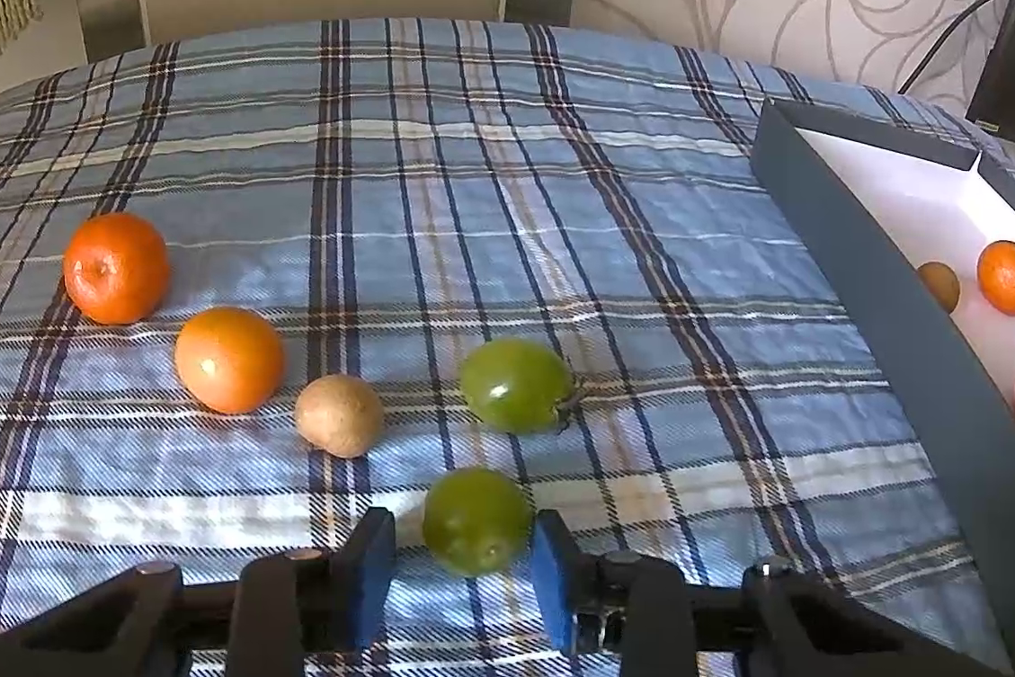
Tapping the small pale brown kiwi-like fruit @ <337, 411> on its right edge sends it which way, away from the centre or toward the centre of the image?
away from the centre

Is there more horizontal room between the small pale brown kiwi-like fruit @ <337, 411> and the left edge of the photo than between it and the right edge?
no

